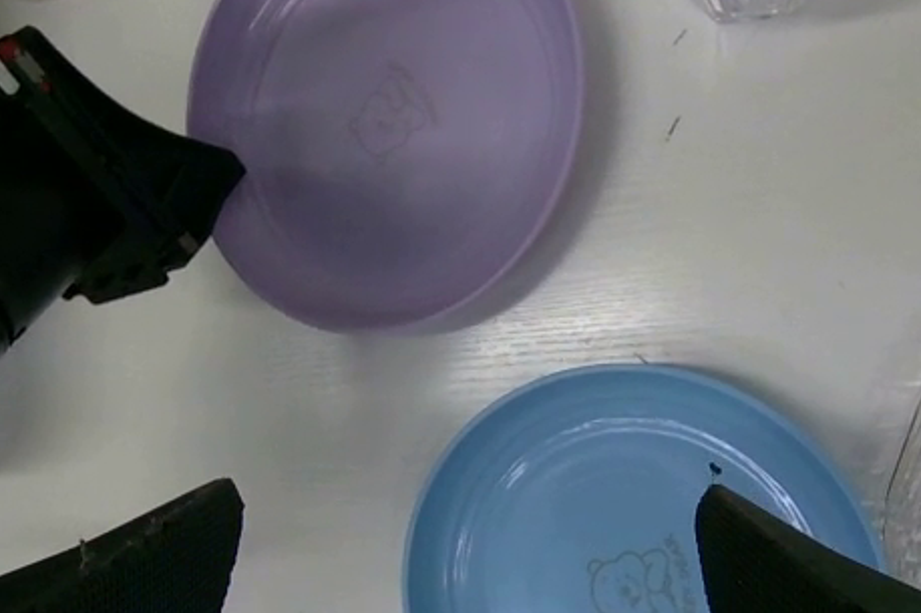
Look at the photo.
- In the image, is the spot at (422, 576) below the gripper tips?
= yes
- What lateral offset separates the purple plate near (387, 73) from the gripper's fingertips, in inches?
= left 1.9
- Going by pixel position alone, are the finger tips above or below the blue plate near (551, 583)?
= above
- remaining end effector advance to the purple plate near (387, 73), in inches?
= 10.6
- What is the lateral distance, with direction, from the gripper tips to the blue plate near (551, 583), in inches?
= right 1.2
